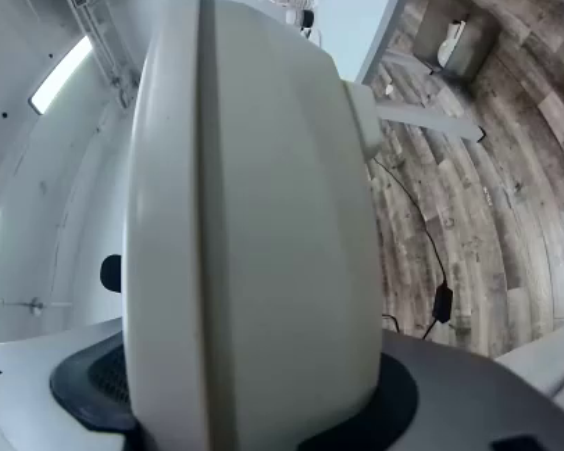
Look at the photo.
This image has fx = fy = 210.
What's the distance to the point at (52, 88) from the camera position (m)? -> The depth is 1.11 m.
distance camera the point at (392, 244)
[m] -> Estimated at 1.34 m.
Can you tell how far the point at (99, 256) is from the camera (m)? -> The depth is 1.80 m.
Which is closer to where the photo was taken from, the point at (117, 181) or the point at (161, 361)? -> The point at (161, 361) is closer to the camera.
Which is closer to where the photo was taken from, the point at (152, 246) or the point at (90, 312)? -> I'd say the point at (152, 246).
